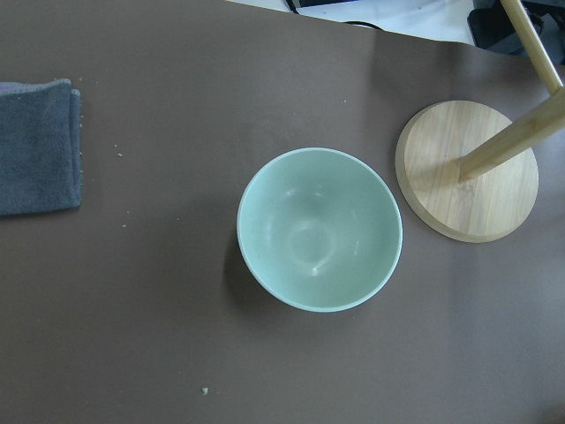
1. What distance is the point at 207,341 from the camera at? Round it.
I'd say 35 centimeters.
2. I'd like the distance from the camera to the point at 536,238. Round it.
That's 41 centimeters.
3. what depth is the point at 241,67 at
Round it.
Somewhere near 42 centimeters.
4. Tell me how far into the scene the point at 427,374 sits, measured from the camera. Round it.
36 centimeters or so.
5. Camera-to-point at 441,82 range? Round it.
45 centimeters, roughly.
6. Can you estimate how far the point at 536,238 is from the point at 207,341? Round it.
Somewhere around 34 centimeters.
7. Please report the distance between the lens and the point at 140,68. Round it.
40 centimeters or so.
